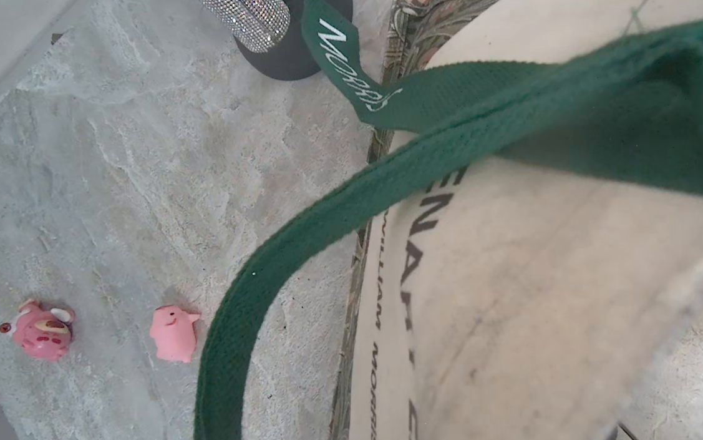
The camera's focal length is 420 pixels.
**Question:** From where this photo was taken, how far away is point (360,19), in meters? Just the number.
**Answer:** 0.369

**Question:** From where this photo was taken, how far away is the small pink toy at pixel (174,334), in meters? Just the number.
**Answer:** 0.394

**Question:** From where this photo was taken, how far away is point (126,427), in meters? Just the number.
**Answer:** 0.436

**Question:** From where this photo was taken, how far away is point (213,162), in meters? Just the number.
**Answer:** 0.414

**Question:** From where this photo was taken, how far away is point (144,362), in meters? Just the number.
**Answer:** 0.432

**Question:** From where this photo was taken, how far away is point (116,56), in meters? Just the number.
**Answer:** 0.457

